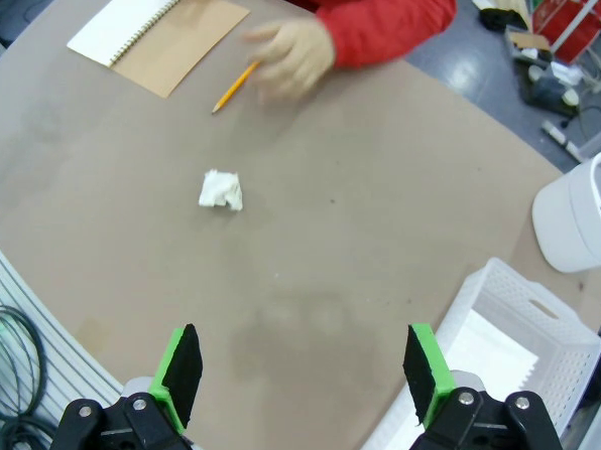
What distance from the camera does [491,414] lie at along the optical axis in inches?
3.26

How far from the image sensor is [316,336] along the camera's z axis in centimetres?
40.9

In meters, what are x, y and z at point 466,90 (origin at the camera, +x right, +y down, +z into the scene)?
(0.769, -0.634, 1.512)

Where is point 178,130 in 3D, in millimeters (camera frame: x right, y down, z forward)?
(-166, -130, 472)

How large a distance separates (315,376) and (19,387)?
589mm

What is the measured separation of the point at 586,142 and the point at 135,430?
2114 millimetres

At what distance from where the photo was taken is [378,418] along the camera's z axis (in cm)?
38.5

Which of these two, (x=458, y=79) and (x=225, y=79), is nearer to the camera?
(x=225, y=79)

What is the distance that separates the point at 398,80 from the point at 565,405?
499 millimetres

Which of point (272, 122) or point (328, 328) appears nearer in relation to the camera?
point (328, 328)

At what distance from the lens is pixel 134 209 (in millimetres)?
445

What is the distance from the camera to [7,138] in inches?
18.79

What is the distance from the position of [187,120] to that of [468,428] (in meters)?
0.488

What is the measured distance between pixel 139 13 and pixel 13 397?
0.760 metres

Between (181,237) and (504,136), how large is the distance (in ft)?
1.557

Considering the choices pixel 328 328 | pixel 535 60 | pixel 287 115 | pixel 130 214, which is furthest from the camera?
pixel 535 60

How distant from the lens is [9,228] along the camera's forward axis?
43.9 centimetres

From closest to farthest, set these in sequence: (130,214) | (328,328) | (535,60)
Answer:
1. (328,328)
2. (130,214)
3. (535,60)

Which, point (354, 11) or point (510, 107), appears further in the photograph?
point (510, 107)

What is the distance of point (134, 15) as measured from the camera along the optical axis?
526 mm

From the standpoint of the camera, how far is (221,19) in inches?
20.49

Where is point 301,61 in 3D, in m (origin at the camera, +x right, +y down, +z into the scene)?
(0.000, -0.188, 0.395)

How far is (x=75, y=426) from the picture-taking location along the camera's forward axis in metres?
0.077
